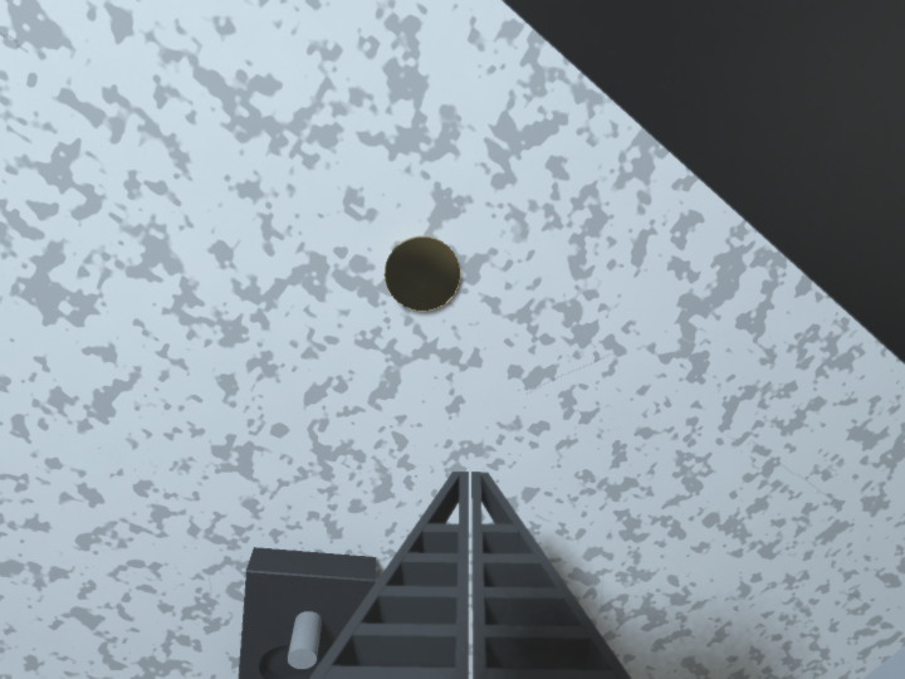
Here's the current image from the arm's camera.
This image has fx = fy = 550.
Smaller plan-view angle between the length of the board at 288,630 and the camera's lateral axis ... 79°
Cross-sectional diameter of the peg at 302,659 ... 1 centimetre
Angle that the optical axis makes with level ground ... 67°
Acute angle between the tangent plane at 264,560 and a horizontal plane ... 90°
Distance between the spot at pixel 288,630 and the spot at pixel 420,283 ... 14 centimetres
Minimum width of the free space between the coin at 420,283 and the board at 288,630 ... 10 centimetres
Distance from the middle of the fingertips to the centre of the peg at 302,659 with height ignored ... 11 centimetres
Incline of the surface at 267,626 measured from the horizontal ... 0°
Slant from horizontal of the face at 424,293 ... 0°
